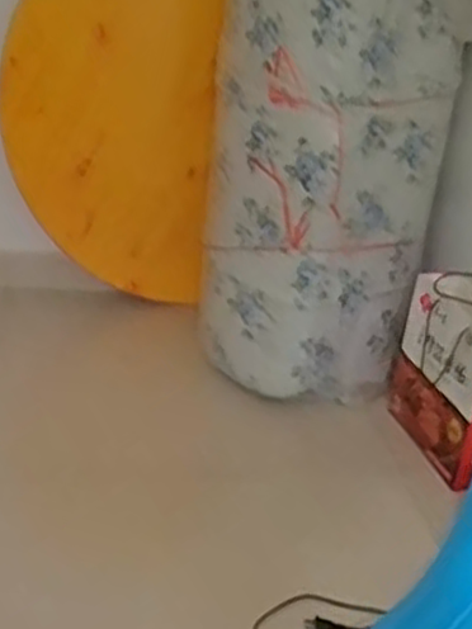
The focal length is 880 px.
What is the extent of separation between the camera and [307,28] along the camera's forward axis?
1569 millimetres

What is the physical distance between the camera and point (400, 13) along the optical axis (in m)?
1.62

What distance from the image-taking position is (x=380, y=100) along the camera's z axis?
5.375 feet

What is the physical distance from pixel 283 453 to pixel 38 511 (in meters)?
0.67

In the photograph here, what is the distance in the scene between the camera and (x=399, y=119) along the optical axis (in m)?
1.67

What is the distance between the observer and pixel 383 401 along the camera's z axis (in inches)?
73.19

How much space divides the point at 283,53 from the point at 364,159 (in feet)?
0.80

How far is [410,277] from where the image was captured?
6.112 feet

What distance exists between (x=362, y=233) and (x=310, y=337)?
0.23 meters

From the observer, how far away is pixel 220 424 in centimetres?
180.2

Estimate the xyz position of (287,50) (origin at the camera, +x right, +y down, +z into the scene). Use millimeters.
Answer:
(92, -476, 1600)

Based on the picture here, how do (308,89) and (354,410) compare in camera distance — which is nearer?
(308,89)

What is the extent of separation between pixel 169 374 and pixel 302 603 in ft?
2.27

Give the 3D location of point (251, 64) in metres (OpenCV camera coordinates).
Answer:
(0.029, -0.464, 1.644)

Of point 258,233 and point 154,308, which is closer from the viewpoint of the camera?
point 258,233

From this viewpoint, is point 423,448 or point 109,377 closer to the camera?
point 423,448

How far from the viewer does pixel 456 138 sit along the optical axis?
1780 mm

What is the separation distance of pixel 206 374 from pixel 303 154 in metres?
0.53

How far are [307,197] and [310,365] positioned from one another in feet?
1.13

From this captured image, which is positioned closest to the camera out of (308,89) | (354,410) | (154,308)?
(308,89)

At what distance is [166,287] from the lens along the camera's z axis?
7.286ft

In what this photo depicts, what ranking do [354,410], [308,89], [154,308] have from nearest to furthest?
[308,89] < [354,410] < [154,308]

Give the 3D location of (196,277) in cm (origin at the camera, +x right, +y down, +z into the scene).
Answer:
(-10.2, -9.5, 223.6)
